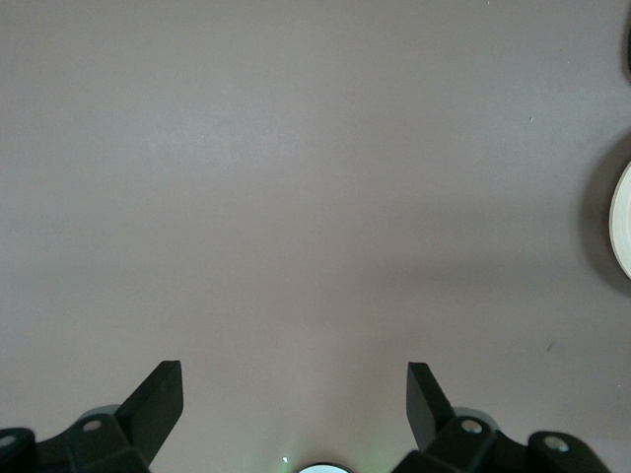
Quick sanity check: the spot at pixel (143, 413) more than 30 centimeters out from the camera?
no
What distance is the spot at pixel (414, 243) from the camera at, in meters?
0.624 meters
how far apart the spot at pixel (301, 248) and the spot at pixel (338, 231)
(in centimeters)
6.9 centimeters
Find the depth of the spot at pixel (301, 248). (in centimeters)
63.7 centimeters
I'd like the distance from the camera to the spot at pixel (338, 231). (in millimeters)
627 millimeters
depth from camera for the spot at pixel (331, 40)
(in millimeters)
573 millimeters
